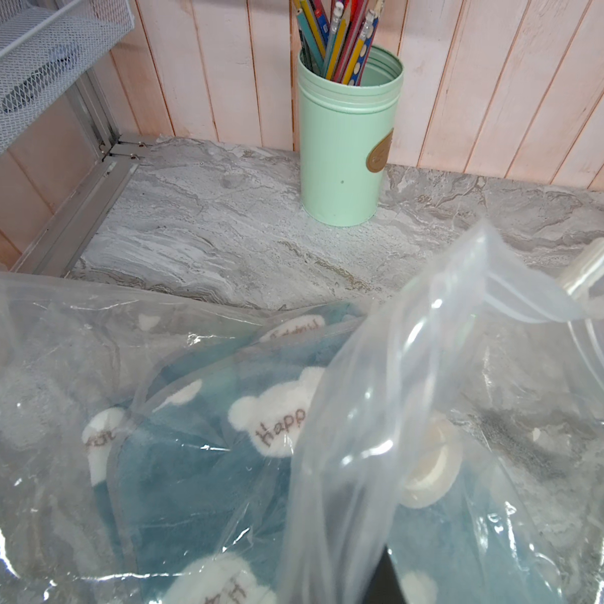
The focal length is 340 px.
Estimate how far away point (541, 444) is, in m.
0.29
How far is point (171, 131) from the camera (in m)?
0.50
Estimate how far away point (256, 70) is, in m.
0.44
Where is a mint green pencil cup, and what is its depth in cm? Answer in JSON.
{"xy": [345, 114], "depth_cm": 31.6}
